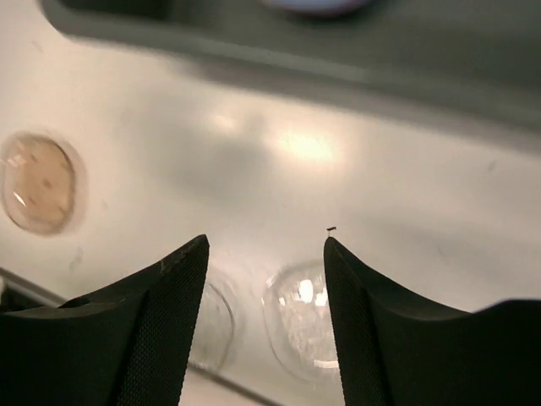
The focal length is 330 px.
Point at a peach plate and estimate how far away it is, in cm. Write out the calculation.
Location: (38, 181)
Edges: (38, 135), (38, 233)
Size in the image = 233 - 135 = 98 px
Real size ≈ 14.9 cm
Distance from the camera = focal length × real size / size in the image = 330 × 14.9 / 98 = 50.2 cm
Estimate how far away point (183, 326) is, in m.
0.111
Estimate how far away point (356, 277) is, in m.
0.095
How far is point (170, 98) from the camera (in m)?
0.421
